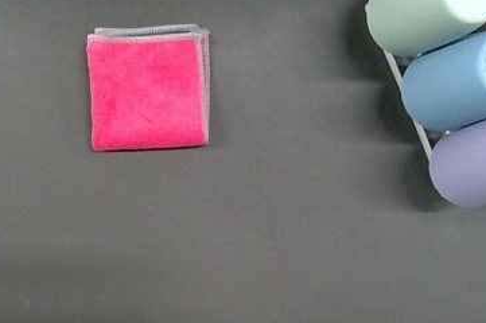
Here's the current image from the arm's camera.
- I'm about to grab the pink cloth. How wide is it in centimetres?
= 11.8
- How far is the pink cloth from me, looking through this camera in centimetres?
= 52.1
